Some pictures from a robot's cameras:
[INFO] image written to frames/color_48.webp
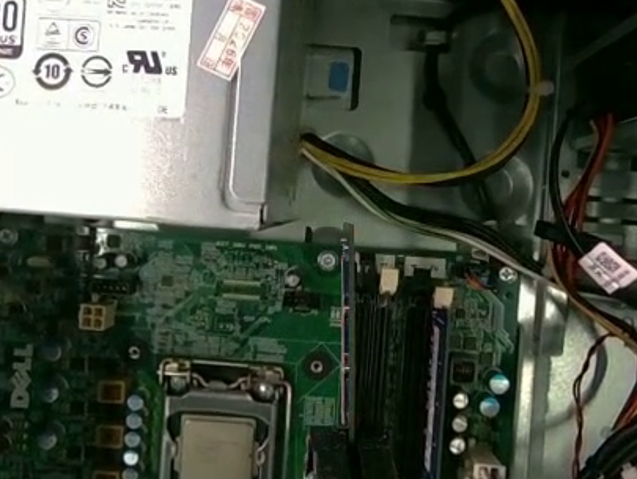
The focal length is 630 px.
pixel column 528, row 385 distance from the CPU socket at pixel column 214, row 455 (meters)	0.13
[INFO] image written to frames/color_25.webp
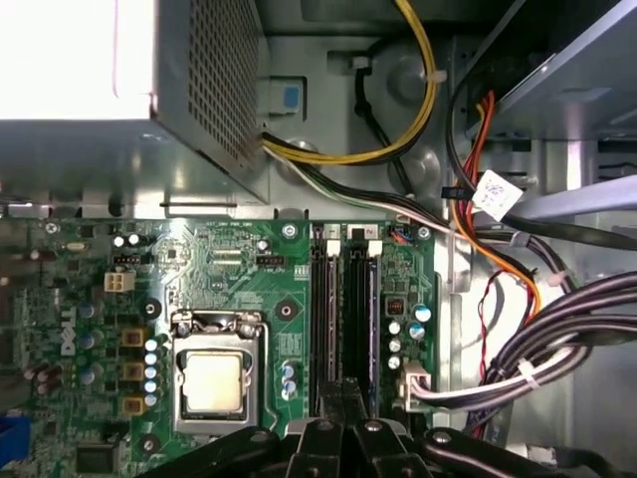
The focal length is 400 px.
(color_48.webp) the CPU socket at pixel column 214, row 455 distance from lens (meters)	0.25
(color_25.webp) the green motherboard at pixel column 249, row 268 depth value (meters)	0.21
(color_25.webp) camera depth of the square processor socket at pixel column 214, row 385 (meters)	0.21
